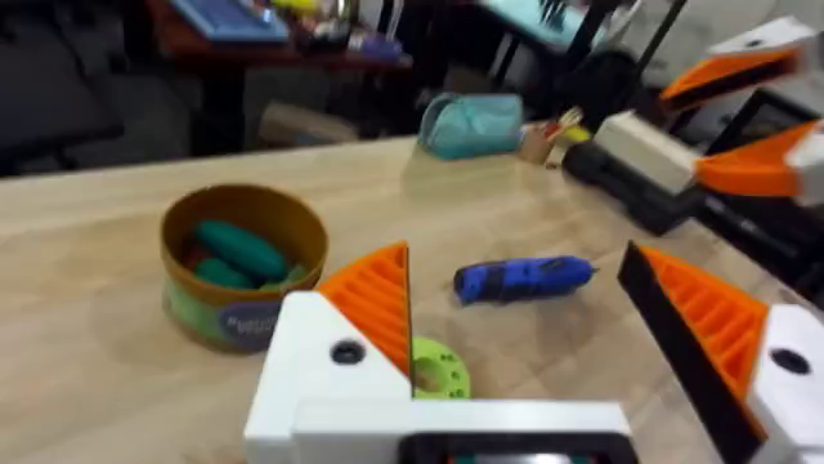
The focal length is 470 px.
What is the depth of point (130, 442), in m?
0.338
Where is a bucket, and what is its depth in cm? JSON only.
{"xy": [242, 263], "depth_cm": 41.4}
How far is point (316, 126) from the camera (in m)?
1.758
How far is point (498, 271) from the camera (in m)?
0.554
